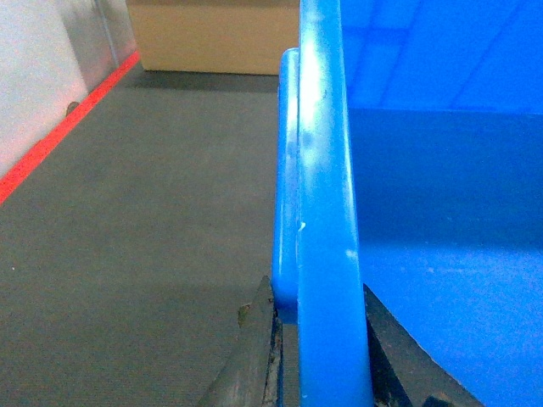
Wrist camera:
- In this image, is the bright red strip located at (59, 140) over 90 cm away from the camera?
- No
- In this image, is point (355, 93) over 10 cm away from the camera?
- Yes
- In this image, is point (437, 119) over 15 cm away from the camera?
- Yes
- In this image, is point (42, 312) over 22 cm away from the camera?
- Yes
- In this image, is point (331, 297) over 6 cm away from the camera?
- Yes
